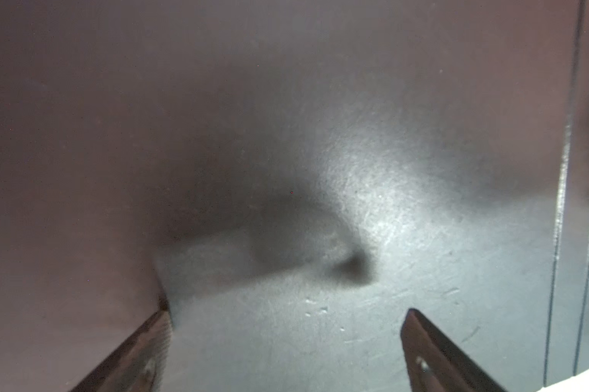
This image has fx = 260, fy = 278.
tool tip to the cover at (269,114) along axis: 0.7in
